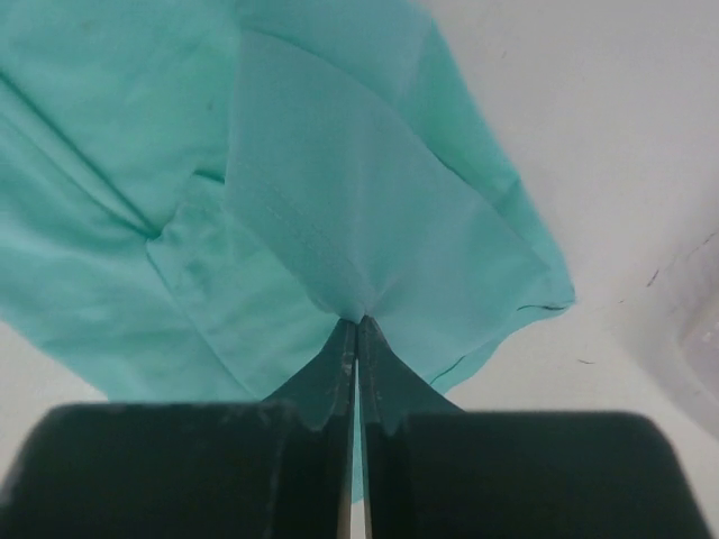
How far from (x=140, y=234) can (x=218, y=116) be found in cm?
7.2

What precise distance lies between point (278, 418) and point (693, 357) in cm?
34.9

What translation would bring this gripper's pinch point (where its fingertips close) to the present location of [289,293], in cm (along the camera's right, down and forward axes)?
(-3.8, -0.8, 9.4)

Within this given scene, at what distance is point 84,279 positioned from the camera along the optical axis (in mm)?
227

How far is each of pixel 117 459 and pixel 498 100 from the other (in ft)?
0.789

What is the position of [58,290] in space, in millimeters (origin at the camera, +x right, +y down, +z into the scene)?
(-158, 8, 227)

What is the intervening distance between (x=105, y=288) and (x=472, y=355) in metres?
0.211

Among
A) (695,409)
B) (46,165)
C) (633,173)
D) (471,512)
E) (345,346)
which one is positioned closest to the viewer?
(471,512)

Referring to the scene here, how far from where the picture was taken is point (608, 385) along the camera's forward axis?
0.300 m

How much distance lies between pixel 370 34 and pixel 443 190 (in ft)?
0.277

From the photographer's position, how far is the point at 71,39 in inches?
7.60

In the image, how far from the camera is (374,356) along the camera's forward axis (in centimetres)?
10.5

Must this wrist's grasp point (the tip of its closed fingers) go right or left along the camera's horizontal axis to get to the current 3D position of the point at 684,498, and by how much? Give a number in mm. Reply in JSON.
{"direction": "right", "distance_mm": 24}

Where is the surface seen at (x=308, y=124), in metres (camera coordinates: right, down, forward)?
(-0.025, -0.071, 0.205)

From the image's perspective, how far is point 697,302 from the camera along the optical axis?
28.6cm

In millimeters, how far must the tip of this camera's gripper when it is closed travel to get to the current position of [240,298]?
114

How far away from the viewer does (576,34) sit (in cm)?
22.2

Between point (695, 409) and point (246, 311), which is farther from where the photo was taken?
point (695, 409)

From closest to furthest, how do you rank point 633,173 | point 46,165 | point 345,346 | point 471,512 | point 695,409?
point 471,512
point 345,346
point 46,165
point 633,173
point 695,409

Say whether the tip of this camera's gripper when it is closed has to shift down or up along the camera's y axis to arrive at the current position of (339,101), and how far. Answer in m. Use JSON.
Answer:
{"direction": "up", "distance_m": 0.101}

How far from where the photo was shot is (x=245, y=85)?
0.203m

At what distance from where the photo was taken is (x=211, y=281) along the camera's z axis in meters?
0.237

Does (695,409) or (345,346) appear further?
(695,409)

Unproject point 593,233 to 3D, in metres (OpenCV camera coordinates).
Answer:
(0.139, -0.025, 0.261)

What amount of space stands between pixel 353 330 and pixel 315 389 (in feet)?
0.144

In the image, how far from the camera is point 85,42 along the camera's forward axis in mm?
194

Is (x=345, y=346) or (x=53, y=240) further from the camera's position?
(x=53, y=240)
